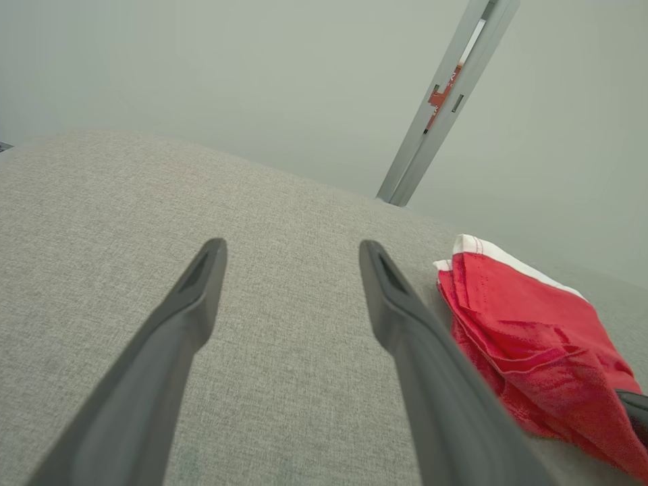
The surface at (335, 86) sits 643 mm from the camera.
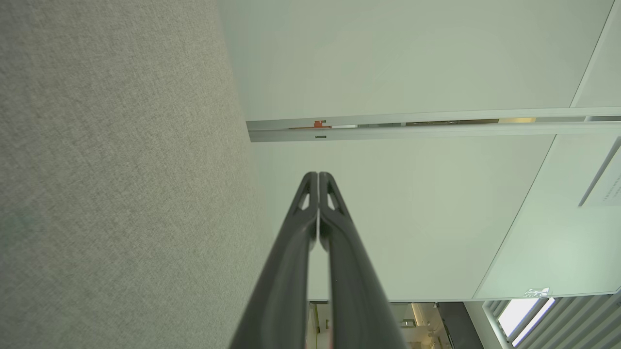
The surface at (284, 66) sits 645 mm from the camera.
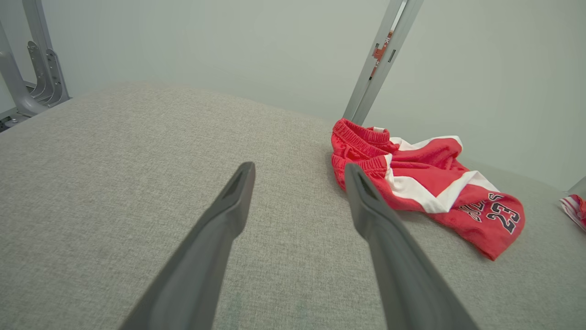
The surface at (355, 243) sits 210 mm from the camera.
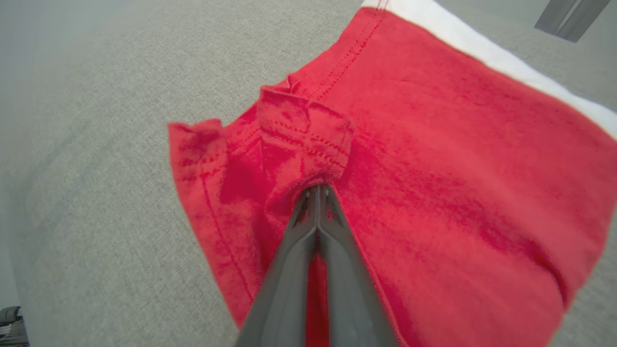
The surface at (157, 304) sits 120 mm from the camera.
